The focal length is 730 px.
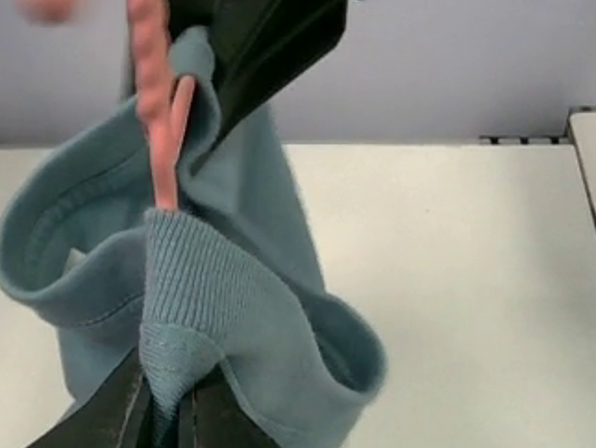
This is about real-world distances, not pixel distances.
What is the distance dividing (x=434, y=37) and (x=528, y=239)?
0.757ft

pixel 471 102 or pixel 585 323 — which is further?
pixel 471 102

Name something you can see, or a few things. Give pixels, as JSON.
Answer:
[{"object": "hanger", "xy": [149, 34]}]

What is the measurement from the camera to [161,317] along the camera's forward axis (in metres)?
0.117

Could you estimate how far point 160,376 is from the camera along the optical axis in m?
0.113

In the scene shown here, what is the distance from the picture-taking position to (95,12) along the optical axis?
30.32 inches

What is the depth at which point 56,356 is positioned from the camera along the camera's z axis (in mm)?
599

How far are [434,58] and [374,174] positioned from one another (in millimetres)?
136

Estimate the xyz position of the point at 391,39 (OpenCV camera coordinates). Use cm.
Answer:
(9.2, -18.5, 77.1)

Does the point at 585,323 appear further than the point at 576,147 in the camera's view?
No

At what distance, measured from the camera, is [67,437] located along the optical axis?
91 millimetres

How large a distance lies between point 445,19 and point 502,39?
61 mm

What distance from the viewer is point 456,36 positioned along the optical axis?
76.4cm

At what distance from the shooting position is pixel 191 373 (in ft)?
0.380

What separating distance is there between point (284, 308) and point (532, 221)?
582mm

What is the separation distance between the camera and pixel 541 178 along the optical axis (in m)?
0.737

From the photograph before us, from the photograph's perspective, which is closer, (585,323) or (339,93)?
(585,323)

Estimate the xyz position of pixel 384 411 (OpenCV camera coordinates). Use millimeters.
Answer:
(63, 141, 545)
